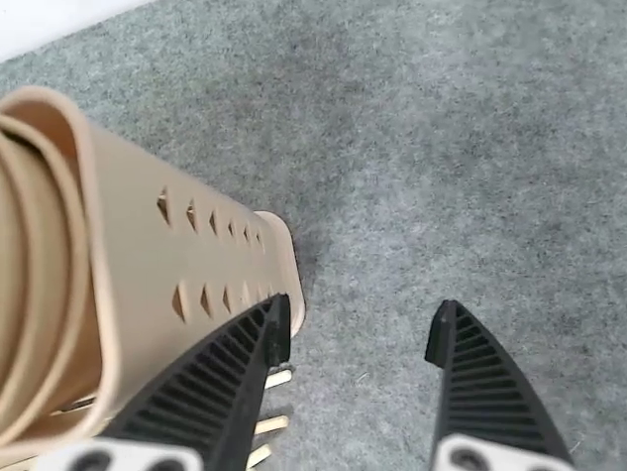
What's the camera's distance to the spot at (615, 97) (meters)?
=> Around 0.217 m.
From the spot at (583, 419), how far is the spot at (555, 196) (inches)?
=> Roughly 4.2 in in a straight line.
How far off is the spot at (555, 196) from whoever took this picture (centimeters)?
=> Roughly 21.8 cm.
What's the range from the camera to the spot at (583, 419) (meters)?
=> Roughly 0.204 m from the viewpoint.
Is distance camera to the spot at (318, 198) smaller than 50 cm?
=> Yes.
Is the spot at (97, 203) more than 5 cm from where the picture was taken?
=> Yes.
